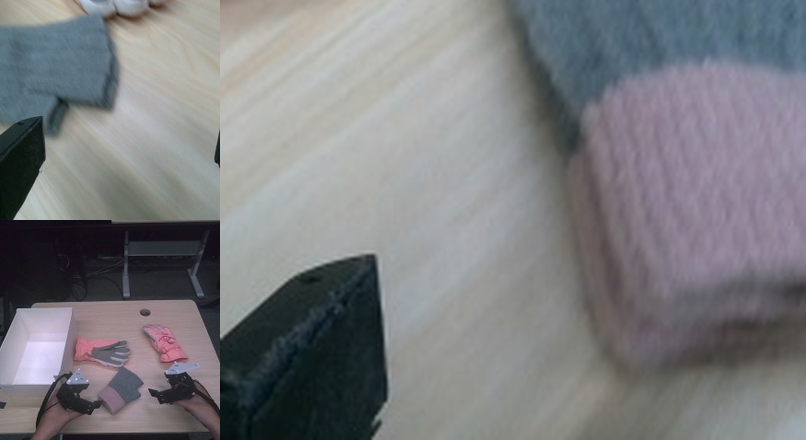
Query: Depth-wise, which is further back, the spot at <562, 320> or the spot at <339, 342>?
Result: The spot at <562, 320> is further away.
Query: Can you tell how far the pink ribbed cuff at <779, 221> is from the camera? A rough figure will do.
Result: About 128 mm from the camera.
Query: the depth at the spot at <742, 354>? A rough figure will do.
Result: Approximately 143 mm.
